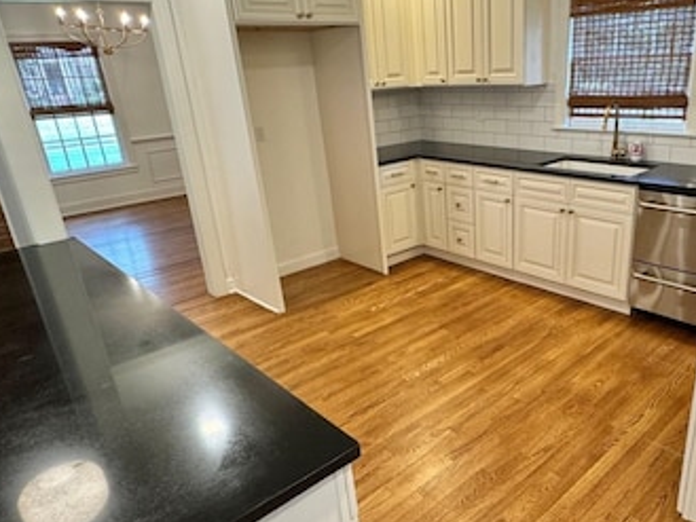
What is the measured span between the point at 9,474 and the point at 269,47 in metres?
3.56

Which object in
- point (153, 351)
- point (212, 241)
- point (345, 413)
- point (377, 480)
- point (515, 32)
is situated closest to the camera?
point (153, 351)

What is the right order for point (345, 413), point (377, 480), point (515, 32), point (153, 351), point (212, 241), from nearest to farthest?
point (153, 351)
point (377, 480)
point (345, 413)
point (515, 32)
point (212, 241)

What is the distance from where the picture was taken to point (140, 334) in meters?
1.54

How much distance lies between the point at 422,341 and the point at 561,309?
0.98 m

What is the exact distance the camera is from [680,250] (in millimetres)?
2680

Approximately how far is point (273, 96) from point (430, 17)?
4.24 ft

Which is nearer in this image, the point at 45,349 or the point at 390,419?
the point at 45,349

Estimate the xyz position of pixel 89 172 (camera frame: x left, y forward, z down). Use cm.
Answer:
(300, 730, -106)

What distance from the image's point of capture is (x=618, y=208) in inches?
115

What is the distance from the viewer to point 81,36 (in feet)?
21.3

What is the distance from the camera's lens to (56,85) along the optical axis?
23.3ft

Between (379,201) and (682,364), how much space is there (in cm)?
234

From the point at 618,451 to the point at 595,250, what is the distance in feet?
4.71

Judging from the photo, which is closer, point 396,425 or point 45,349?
point 45,349

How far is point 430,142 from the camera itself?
4.75 meters

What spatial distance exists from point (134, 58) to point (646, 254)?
6.67 metres

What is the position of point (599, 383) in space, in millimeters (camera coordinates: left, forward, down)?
(-1273, 2498, 615)

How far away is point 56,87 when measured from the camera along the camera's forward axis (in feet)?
23.3

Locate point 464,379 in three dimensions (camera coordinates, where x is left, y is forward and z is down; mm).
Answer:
(-628, 2718, 618)

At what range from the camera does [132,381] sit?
1305mm

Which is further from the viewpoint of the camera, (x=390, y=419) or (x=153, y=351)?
(x=390, y=419)

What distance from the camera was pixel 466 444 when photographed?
2245 mm
